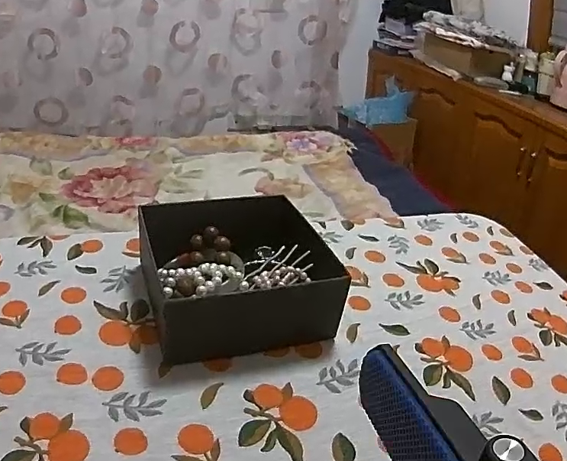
point x=355, y=119 vs point x=546, y=240, which is further away

Point x=355, y=119.

Of point x=303, y=16 and point x=362, y=400, which has the smaller depth?

Point x=362, y=400.

So how far is point x=472, y=269 from point x=443, y=127? I need it in feet.

5.3 feet.

Under 1 foot from the camera, point x=472, y=269? Reply YES or NO.

NO.

Please report the distance between the lens and point x=443, y=127. I need it in feet.

6.2 feet.

Kindly provide the distance between point x=546, y=240 and point x=362, y=400. I need it in feet.

5.3 feet.

